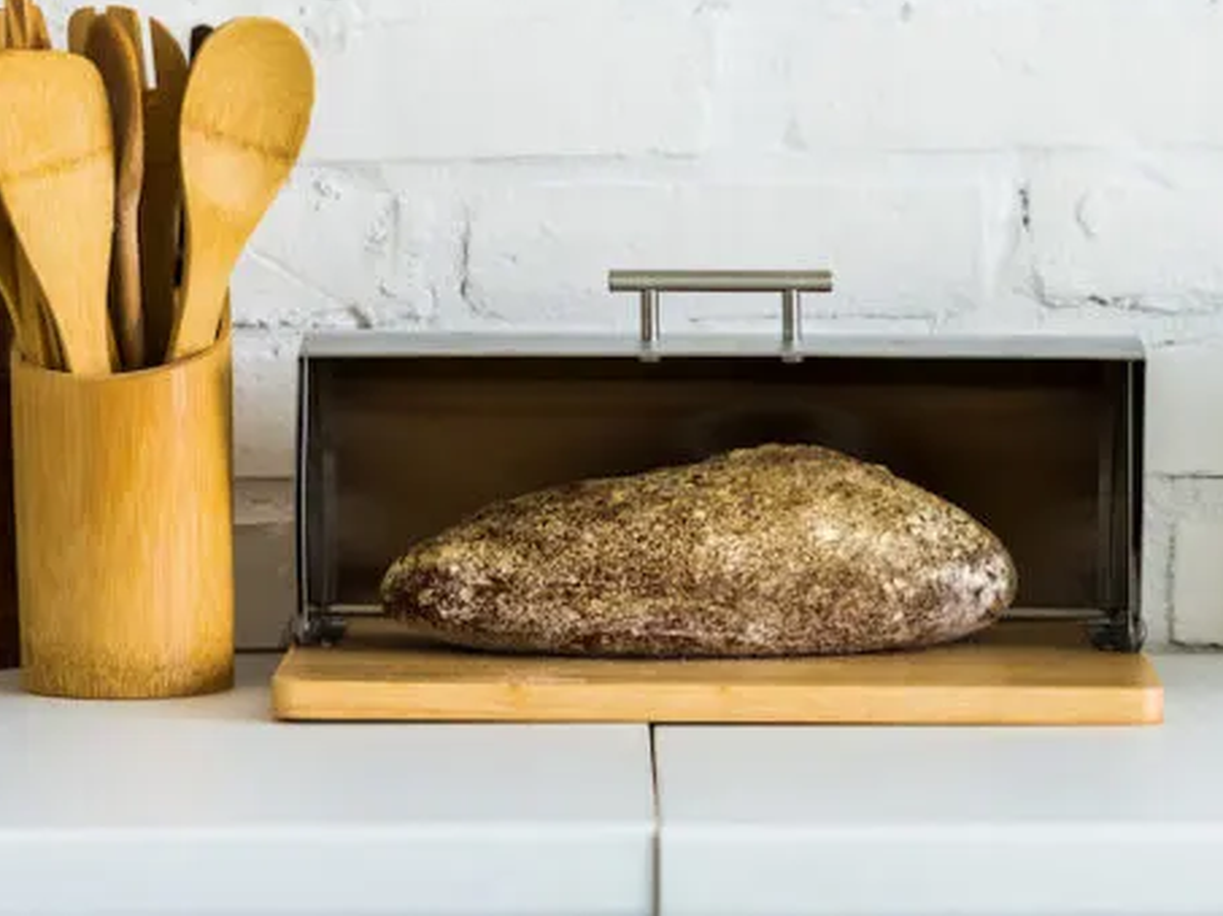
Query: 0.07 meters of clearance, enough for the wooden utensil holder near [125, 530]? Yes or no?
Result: no
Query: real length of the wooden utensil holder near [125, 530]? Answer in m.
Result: It comes to about 0.14 meters.
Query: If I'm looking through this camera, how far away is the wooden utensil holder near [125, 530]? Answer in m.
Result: About 1.79 meters.
